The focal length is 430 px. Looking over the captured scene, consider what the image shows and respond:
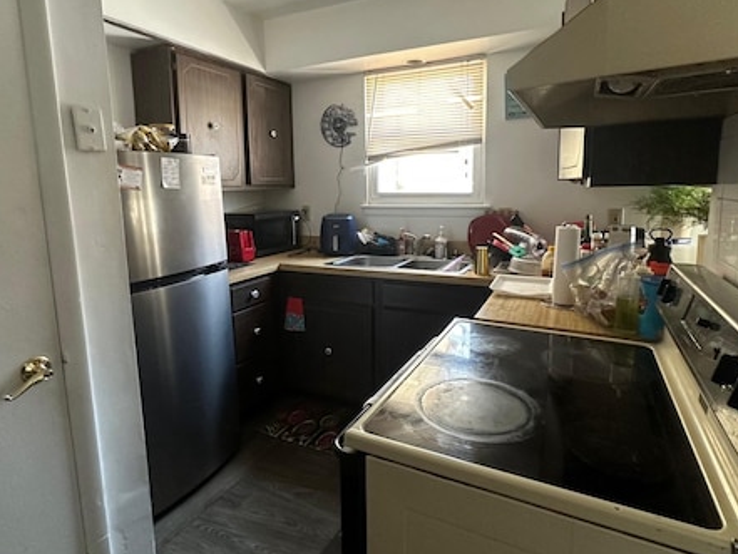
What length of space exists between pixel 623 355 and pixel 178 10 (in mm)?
2444

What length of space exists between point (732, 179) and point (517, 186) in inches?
61.4

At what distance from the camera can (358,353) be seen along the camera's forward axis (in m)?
2.49

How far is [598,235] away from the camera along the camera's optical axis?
2078mm

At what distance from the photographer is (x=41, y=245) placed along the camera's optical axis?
1.03 meters

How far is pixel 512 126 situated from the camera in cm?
253

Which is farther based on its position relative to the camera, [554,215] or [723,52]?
[554,215]

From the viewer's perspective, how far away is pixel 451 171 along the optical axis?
277 centimetres

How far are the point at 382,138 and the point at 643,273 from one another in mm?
1948

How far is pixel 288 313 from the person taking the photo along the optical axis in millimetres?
2576

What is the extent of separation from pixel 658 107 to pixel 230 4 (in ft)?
7.59

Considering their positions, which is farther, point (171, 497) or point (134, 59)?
point (134, 59)

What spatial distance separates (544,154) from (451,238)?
2.43 feet

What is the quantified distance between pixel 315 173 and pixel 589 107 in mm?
2223

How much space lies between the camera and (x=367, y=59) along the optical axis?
2.47 metres

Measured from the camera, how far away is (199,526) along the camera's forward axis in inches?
69.0

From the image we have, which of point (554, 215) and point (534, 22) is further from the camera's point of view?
point (554, 215)

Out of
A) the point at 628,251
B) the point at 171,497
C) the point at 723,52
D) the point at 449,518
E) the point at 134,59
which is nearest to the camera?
the point at 723,52

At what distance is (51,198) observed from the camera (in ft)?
3.35

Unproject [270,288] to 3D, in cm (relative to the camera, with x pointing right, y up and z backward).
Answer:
(-58, -6, -253)

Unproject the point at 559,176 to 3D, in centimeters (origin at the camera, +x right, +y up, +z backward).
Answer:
(98, 53, -222)

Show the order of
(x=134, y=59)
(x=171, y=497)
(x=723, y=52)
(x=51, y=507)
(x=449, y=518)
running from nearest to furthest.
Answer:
(x=723, y=52) → (x=449, y=518) → (x=51, y=507) → (x=171, y=497) → (x=134, y=59)

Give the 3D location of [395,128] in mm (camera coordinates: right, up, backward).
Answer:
(174, 993, -2791)
